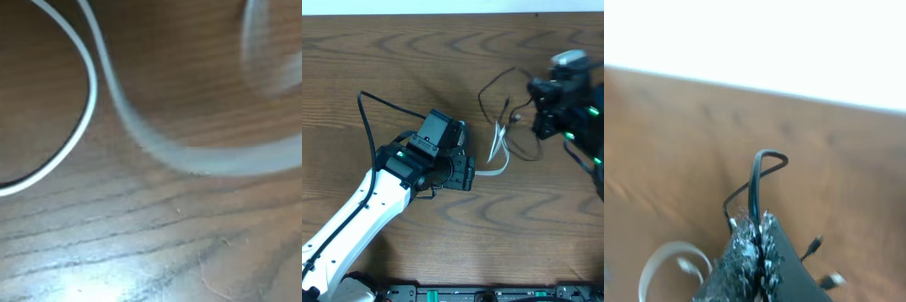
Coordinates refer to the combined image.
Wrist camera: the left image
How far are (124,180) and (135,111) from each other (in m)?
0.03

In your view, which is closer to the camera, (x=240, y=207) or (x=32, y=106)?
(x=32, y=106)

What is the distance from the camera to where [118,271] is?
0.21 m

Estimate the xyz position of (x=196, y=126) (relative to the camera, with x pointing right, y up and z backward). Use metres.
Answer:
(0.021, 0.011, -0.213)

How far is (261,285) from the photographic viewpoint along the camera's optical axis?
0.23 meters

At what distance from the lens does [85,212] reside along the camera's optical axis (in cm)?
20.7

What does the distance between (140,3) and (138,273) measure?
12.0 centimetres

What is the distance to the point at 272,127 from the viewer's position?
22.0cm

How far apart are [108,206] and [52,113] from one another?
47mm

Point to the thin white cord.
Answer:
(223, 157)

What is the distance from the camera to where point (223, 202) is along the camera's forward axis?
218mm

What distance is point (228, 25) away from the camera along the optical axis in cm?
21.2

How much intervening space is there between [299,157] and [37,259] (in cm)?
13.1

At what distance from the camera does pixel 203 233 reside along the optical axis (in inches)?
8.58

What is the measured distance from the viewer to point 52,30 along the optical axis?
198 mm

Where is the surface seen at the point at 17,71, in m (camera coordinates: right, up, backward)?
(-0.053, 0.032, -0.197)

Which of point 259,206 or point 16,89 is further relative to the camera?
point 259,206
